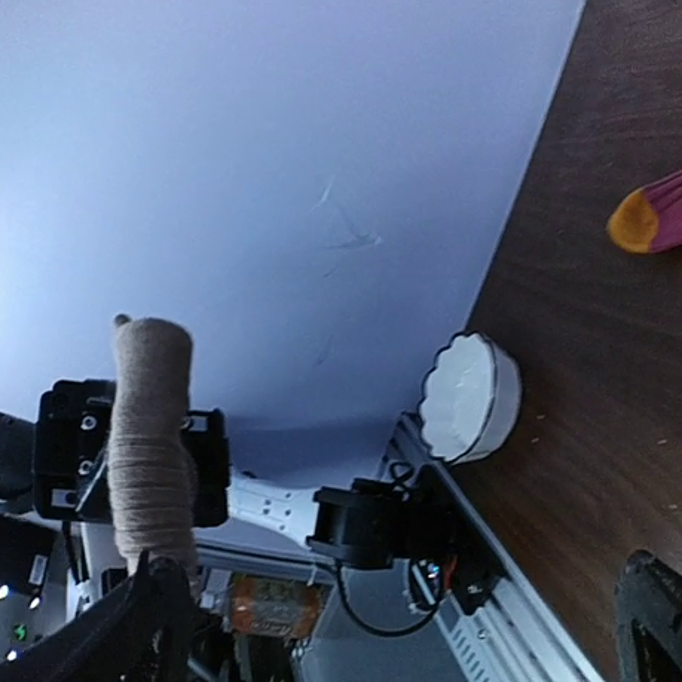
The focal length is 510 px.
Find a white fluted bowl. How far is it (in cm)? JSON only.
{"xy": [473, 385], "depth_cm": 50.6}
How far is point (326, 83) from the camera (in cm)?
55.3
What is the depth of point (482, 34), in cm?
58.5
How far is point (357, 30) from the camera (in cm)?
54.3
